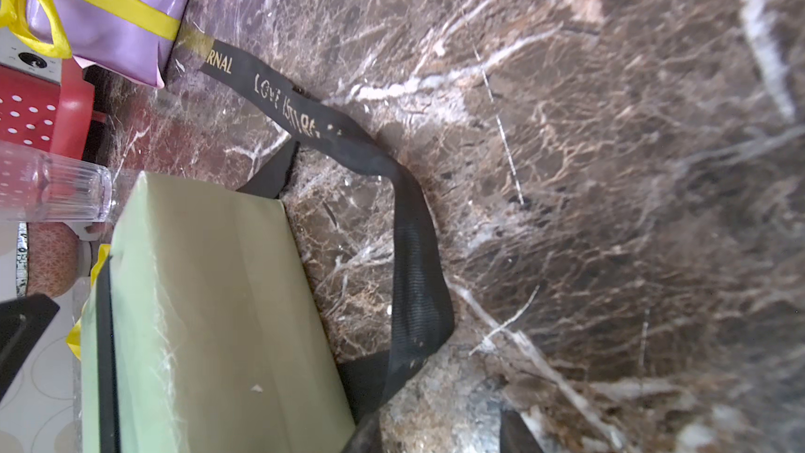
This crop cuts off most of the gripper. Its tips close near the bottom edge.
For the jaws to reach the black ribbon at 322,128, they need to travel 6.2cm left, 6.8cm up and 10.6cm forward.
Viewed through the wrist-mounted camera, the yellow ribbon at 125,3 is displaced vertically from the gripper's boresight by 14.0cm up.
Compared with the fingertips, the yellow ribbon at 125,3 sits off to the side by 25.1cm left.
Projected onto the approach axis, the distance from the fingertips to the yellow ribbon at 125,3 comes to 23.7cm.
